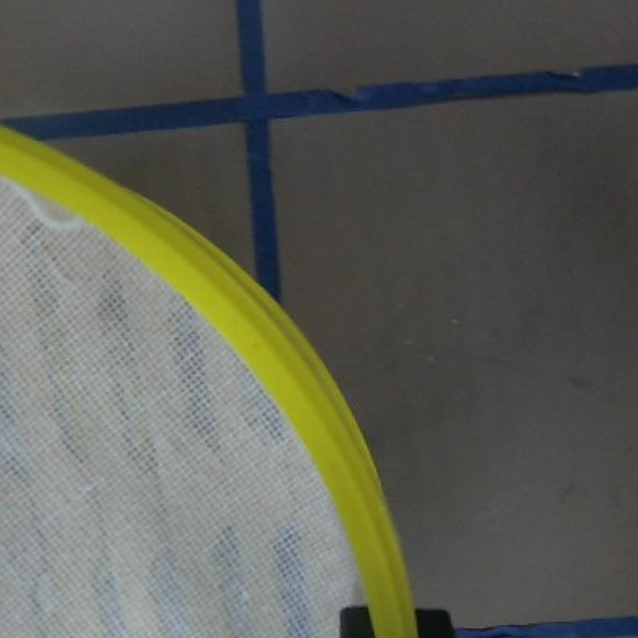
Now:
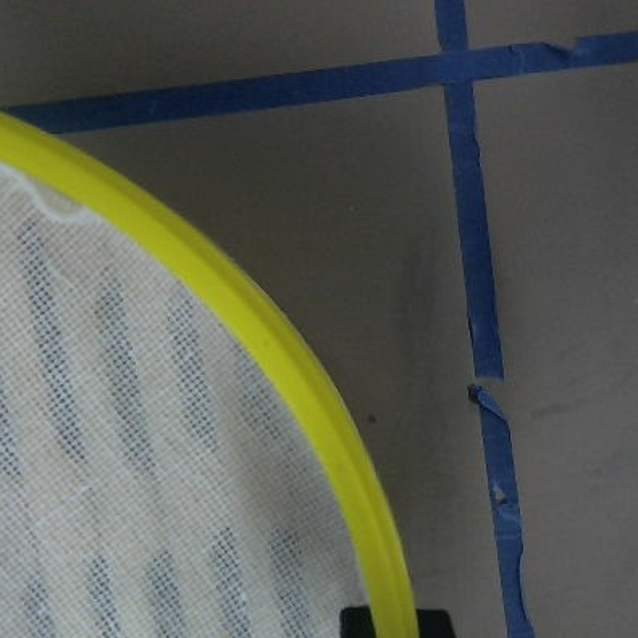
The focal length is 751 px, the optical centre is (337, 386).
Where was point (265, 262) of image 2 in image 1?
hidden
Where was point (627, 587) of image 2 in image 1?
hidden
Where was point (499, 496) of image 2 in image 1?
hidden
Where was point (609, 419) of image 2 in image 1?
[375, 400]
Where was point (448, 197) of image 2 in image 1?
[246, 212]
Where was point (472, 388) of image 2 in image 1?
hidden
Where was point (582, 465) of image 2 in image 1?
hidden
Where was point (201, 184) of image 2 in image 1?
hidden
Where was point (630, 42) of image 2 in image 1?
[403, 91]
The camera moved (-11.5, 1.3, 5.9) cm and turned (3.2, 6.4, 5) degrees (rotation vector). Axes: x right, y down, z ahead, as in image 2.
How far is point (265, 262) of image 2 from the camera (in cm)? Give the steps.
Match in image 1: hidden, so can't triangulate
Depth by eye ≈ 24.6 cm
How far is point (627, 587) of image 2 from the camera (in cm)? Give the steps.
Match in image 1: hidden, so can't triangulate
Depth by eye ≈ 27.4 cm
